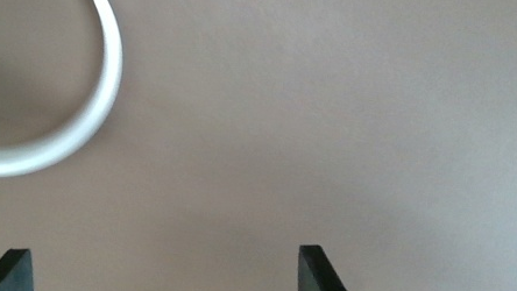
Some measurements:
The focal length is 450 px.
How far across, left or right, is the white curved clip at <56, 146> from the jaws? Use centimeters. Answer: Something like 8.4 cm left.
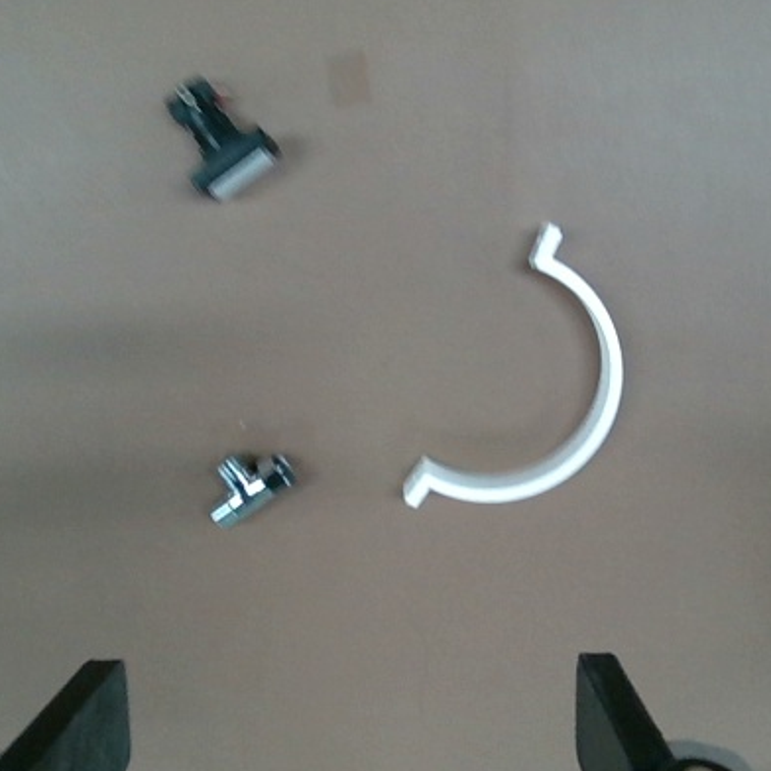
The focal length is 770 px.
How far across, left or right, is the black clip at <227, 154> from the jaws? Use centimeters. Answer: Something like 8.9 cm left.
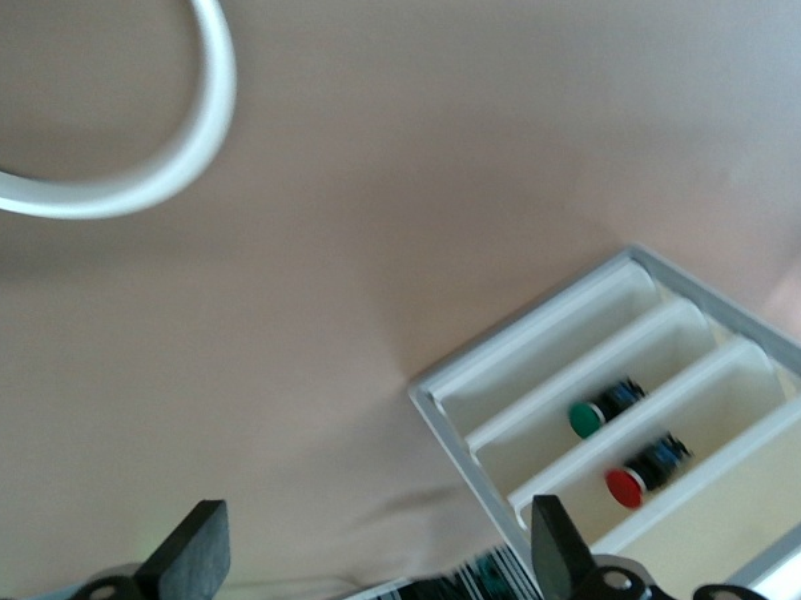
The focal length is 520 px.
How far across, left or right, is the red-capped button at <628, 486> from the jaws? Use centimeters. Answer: Something like 19.8 cm right.
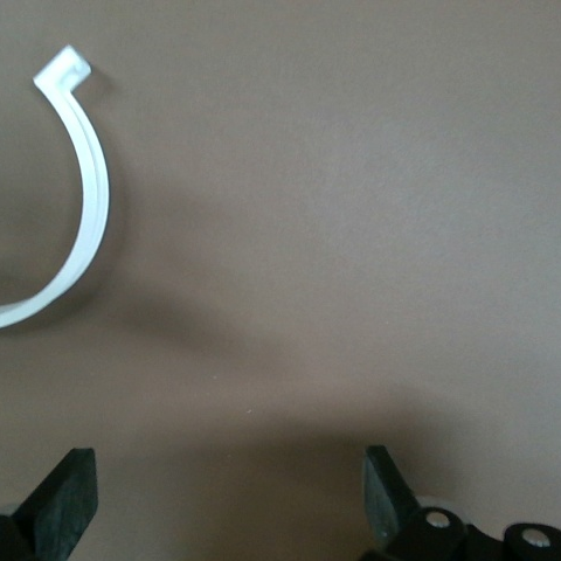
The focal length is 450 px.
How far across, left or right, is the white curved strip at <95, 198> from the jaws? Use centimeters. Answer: Something like 7.8 cm left.
